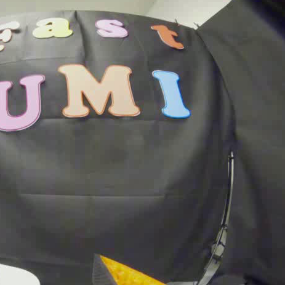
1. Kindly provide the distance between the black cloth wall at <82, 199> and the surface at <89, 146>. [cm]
25.6 cm.
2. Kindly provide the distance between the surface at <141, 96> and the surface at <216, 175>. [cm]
57.4 cm.
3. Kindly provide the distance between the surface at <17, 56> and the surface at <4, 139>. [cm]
52.4 cm.
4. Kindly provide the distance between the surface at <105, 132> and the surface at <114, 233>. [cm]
49.7 cm.
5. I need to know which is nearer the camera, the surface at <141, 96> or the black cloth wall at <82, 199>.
The black cloth wall at <82, 199>.
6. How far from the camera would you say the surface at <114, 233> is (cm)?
78.1 cm.
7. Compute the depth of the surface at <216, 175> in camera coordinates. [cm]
101.7 cm.
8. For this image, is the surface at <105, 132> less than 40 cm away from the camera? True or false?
False.
